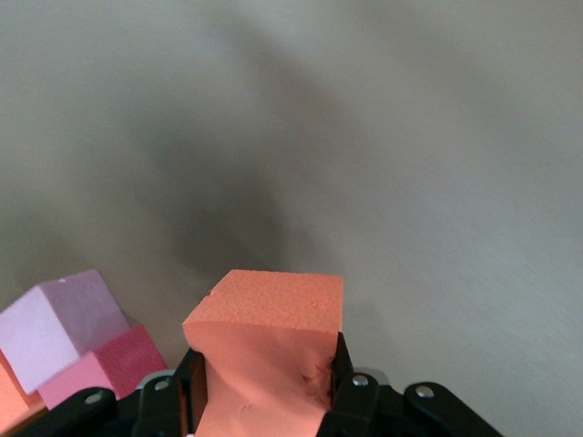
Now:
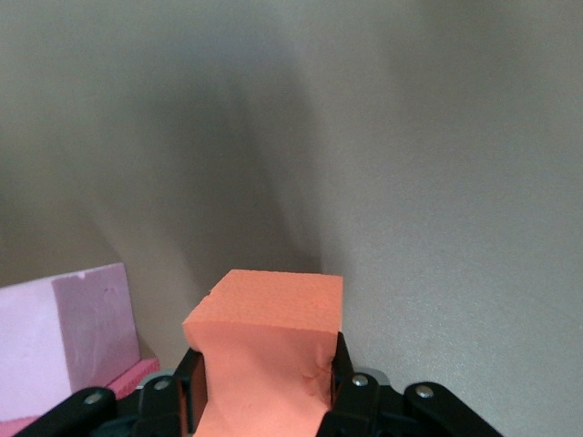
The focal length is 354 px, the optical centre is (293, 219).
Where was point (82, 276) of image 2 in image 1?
[63, 281]
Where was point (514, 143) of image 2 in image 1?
[303, 78]
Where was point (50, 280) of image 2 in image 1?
[38, 286]
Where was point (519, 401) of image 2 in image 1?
[383, 253]
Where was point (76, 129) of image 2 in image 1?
[36, 196]
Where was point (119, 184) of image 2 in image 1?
[75, 220]
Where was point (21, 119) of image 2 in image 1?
[2, 205]
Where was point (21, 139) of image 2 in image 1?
[7, 218]
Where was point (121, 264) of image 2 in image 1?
[95, 270]
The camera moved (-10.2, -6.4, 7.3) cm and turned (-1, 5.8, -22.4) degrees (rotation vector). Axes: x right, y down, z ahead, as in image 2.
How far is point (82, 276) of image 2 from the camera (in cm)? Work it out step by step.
Same point in image 1: (63, 281)
Lens distortion: small
With the camera's turn undone = (63, 281) rotated by (1, -5.8, 22.4) degrees = (3, 173)
Parallax in y = 173 − 276 = -103 px
Pixels from centre = 173 − 219 = -46 px
Depth = (focal length × move down − pixels from centre × move ahead) / parallax = (354 × (-6.4) − (-46) × 7.3) / (-103) = (-2265.6 − (-335.8)) / (-103) = -1929.8 / (-103) = 18.7 cm
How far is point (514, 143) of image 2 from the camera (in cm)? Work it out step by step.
Same point in image 1: (303, 78)
Lens distortion: small
With the camera's turn undone = (303, 78) rotated by (1, -5.8, 22.4) degrees = (322, 79)
Parallax in x = 322 − 514 = -192 px
Pixels from centre = 322 − 293 = 29 px
Depth = (focal length × move right − pixels from centre × move ahead) / parallax = (354 × (-10.2) − 29 × 7.3) / (-192) = (-3610.8 − 211.7) / (-192) = -3822.5 / (-192) = 19.9 cm
